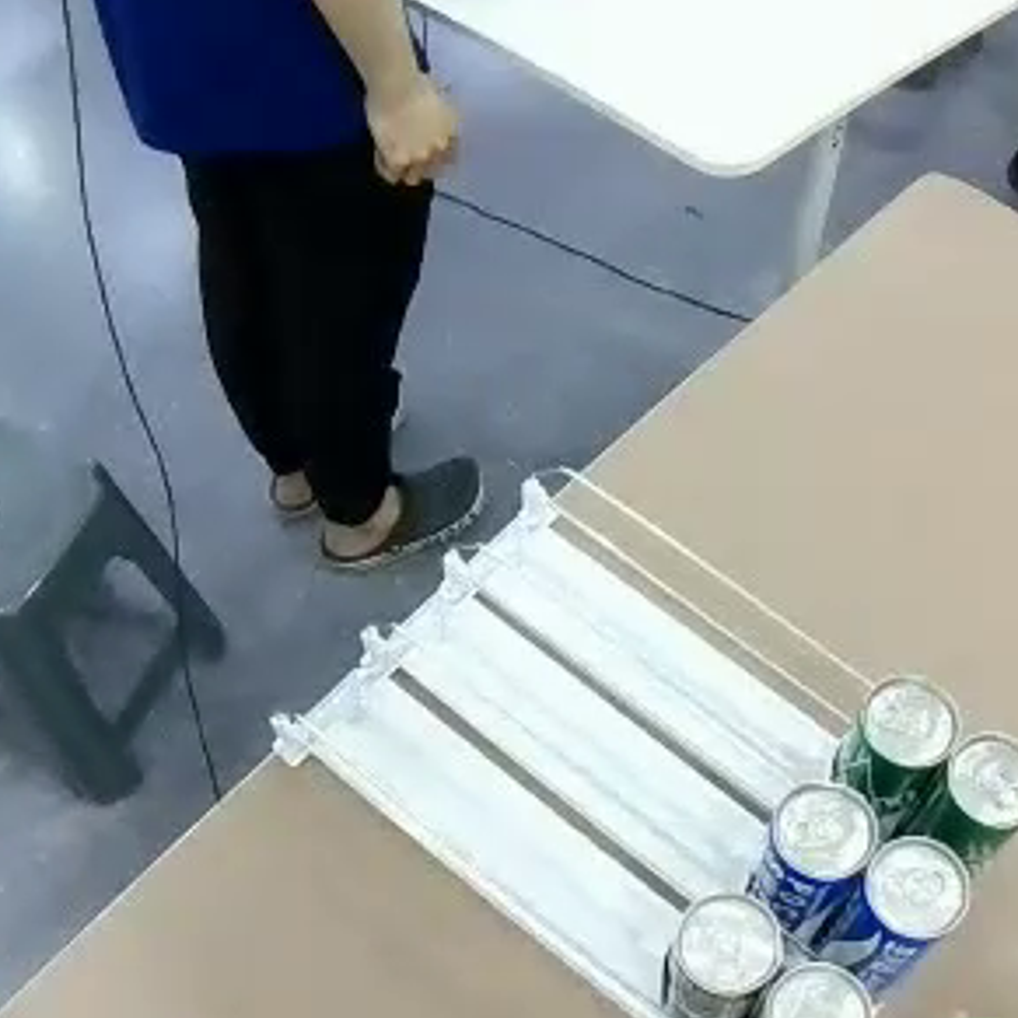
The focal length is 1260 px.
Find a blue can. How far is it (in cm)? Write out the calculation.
Location: (820, 844)
Endpoints: (770, 837), (855, 879)
Apparent size = sqrt((855 - 770)^2 + (879 - 837)^2) = 95 px
True size ≈ 4.5 cm
Depth = focal length * true size / apparent size = 1260 * 4.5 / 95 = 59.7 cm
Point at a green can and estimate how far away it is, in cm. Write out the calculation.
Location: (897, 743)
Endpoints: (850, 727), (938, 778)
Apparent size = sqrt((938 - 850)^2 + (778 - 727)^2) = 102 px
True size ≈ 5.2 cm
Depth = focal length * true size / apparent size = 1260 * 5.2 / 102 = 64.2 cm
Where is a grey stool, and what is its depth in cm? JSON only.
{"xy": [5, 540], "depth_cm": 137.1}
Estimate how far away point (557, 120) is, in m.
2.318
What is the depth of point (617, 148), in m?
2.284
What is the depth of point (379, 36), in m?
1.022
